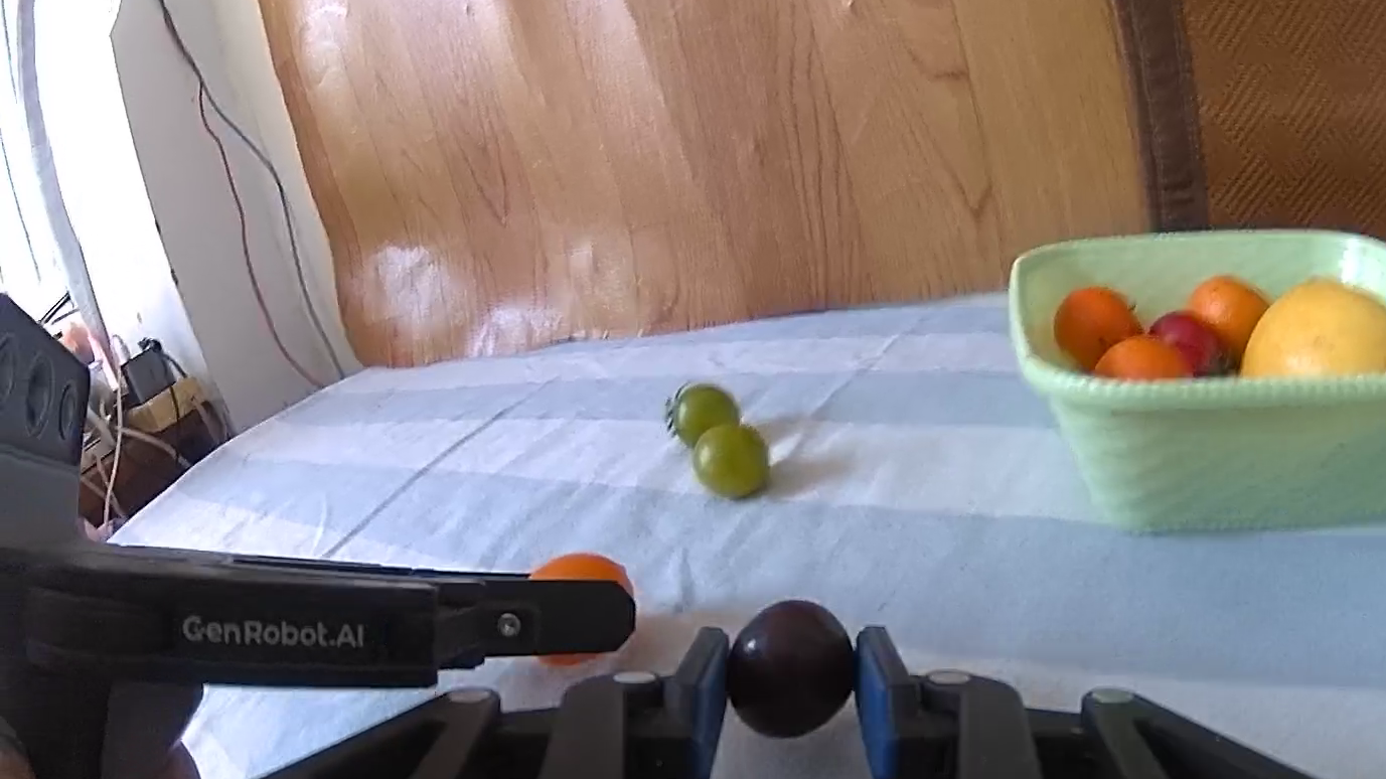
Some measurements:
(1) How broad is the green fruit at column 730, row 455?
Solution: Best guess: 27 mm.
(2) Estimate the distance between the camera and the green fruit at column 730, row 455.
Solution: Estimated at 263 mm.
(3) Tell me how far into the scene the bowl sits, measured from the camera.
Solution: About 168 mm.
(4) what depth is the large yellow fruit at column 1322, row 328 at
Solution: 162 mm.
